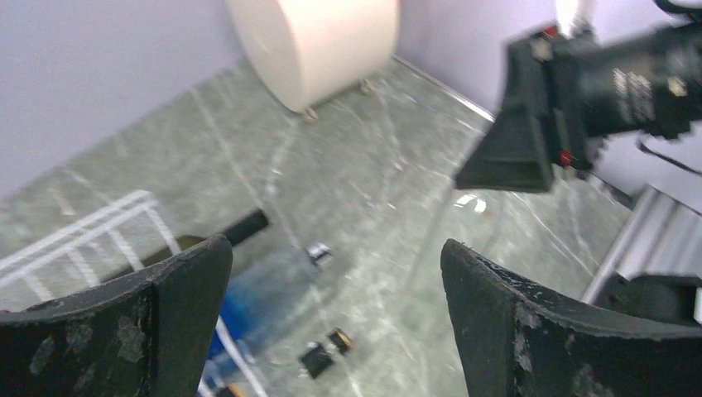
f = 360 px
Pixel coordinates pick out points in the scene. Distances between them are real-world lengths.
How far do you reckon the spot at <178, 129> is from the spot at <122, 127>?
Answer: 94 millimeters
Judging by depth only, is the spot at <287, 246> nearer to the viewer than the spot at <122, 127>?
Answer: Yes
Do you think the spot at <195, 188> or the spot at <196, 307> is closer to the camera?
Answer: The spot at <196, 307>
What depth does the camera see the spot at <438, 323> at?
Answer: 456 millimeters
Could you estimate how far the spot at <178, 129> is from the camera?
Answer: 602 millimeters
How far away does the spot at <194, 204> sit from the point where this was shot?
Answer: 530 millimeters
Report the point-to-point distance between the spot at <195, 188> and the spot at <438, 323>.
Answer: 400 millimeters
